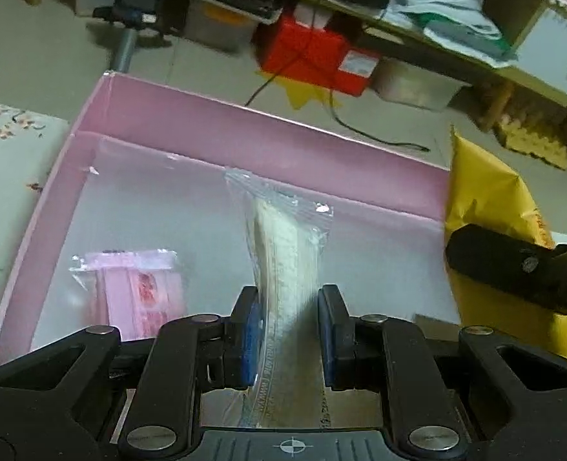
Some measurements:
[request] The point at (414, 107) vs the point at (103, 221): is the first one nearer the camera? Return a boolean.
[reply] False
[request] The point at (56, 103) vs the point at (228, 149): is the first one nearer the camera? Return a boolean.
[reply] False
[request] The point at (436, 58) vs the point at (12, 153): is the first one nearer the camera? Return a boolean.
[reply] False
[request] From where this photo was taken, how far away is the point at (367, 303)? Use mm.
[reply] 258
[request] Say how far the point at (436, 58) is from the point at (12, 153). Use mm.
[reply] 912
